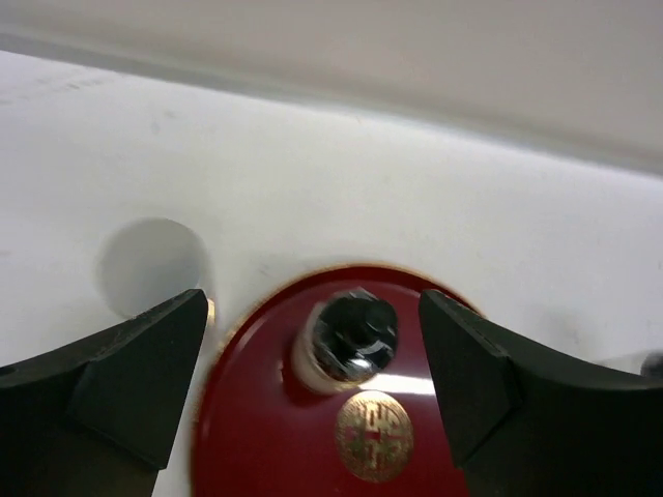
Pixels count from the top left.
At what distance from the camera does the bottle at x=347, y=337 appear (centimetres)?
The depth is 25.4 centimetres.
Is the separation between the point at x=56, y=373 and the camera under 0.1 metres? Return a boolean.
True
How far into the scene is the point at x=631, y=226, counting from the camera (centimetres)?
Its depth is about 52.6 centimetres.
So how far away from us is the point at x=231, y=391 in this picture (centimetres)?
The point at x=231, y=391 sits about 33.8 centimetres away.
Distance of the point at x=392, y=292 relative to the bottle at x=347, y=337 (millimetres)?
My estimate is 160 millimetres.
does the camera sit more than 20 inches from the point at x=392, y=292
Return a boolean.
False
